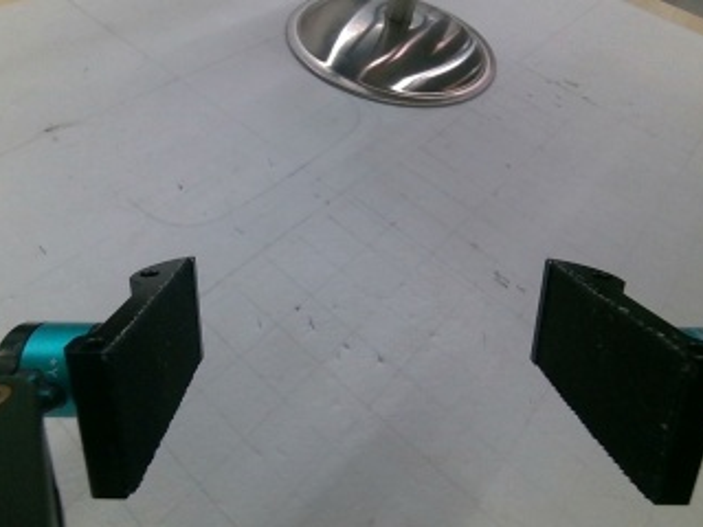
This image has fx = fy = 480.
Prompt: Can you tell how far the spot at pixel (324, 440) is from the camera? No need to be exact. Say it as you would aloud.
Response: One hundred sixty-six millimetres

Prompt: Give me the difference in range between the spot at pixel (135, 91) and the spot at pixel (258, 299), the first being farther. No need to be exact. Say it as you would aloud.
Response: Sixty-six millimetres

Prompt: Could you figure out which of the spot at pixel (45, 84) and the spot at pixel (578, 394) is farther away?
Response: The spot at pixel (45, 84)

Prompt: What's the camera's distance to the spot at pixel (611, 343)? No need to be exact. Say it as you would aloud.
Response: Eighty-three millimetres

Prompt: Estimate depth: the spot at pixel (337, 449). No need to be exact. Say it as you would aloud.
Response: One hundred sixty-five millimetres

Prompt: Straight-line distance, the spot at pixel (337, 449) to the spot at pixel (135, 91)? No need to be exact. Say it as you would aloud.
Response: Two hundred twenty-two millimetres

